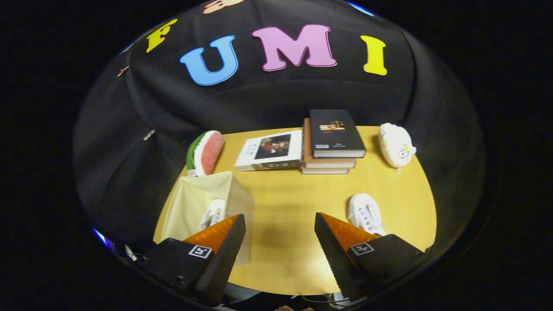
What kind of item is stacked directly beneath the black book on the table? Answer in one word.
Books
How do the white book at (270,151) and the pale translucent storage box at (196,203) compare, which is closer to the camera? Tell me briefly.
the pale translucent storage box
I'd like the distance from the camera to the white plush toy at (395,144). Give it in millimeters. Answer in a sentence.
The camera is 386 mm from the white plush toy at (395,144).
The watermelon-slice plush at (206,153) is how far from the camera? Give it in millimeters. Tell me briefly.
Maybe 560 mm.
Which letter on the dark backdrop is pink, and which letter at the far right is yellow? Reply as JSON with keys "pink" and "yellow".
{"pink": "M", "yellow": "I"}
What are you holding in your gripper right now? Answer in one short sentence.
The gripper isn't holding anything; its jaws are open.
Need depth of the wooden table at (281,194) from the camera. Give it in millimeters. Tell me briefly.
Close to 463 mm.
